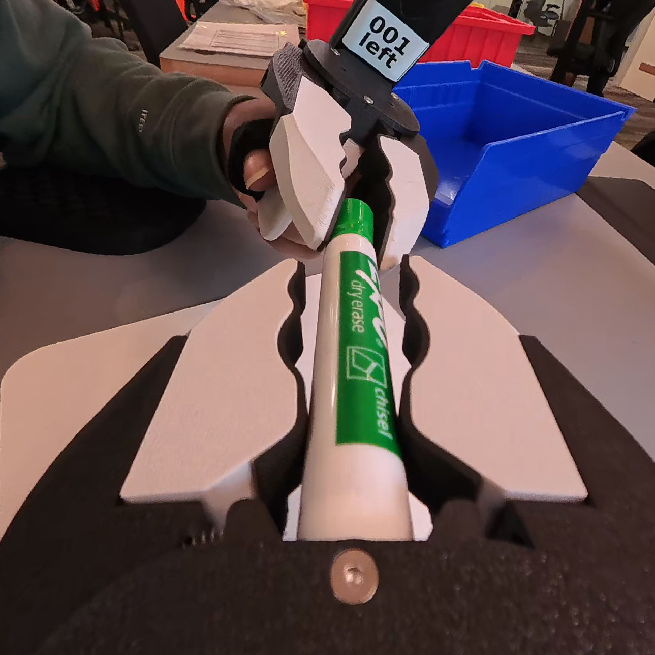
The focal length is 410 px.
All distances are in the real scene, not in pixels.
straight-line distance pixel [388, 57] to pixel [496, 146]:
116 millimeters
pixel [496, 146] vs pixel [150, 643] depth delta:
232 millimeters
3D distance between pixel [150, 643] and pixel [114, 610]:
6 millimeters
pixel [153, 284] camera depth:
296 millimeters
